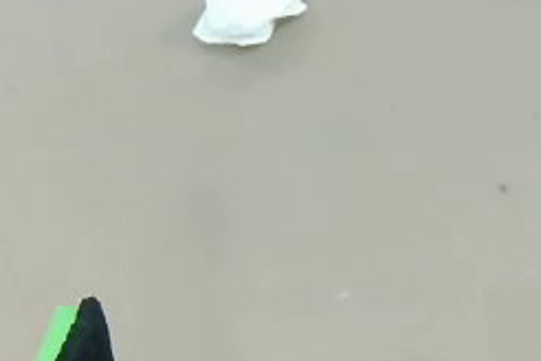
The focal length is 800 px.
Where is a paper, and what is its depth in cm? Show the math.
Location: (243, 12)
Opposite edges: (205, 1), (300, 14)
Apparent size = sqrt((300 - 205)^2 + (14 - 1)^2) = 96 px
Actual size: about 6.0 cm
Distance = focal length * actual size / apparent size = 800 * 6.0 / 96 = 50.0 cm
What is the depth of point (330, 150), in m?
0.47
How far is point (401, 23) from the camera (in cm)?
50.4
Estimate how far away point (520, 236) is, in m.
0.45
